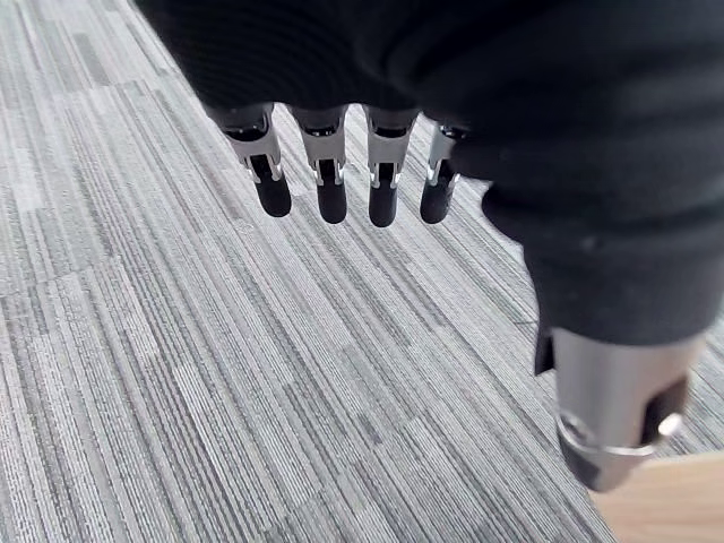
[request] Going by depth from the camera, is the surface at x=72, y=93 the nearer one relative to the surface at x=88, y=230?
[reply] No.
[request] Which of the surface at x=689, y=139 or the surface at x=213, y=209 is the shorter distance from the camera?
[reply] The surface at x=689, y=139.
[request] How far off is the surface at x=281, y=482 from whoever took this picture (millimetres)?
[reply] 429 mm.
